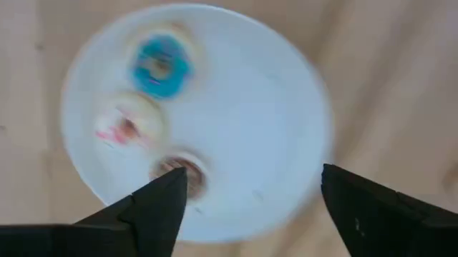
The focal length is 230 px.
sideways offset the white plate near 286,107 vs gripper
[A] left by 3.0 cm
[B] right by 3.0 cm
[B] right by 3.0 cm
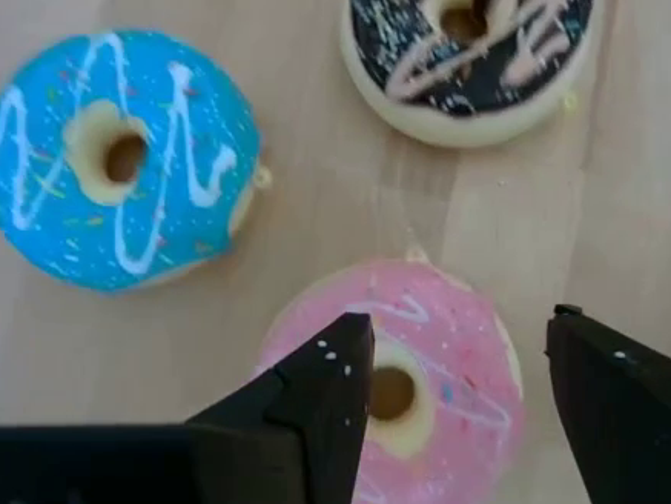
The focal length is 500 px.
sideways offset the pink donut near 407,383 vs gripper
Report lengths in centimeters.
left by 1.2 cm
